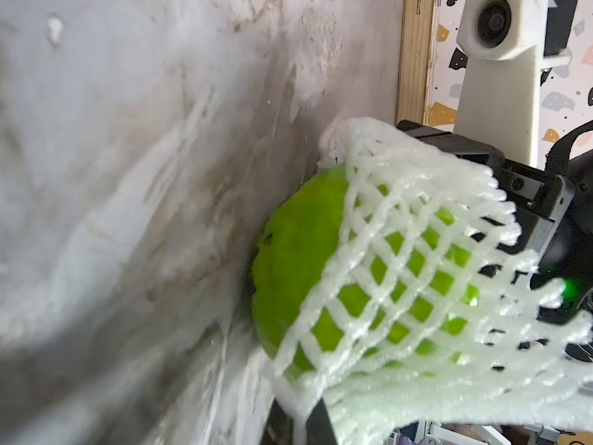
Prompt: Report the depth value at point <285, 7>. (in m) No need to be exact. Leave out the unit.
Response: 0.13

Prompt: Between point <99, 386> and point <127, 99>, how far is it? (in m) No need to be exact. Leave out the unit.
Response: 0.05

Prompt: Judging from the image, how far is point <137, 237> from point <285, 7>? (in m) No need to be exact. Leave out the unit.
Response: 0.09

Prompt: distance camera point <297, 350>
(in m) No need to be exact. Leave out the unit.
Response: 0.10

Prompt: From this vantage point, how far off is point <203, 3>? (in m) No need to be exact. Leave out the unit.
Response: 0.09

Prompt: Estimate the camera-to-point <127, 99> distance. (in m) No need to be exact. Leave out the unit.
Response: 0.07

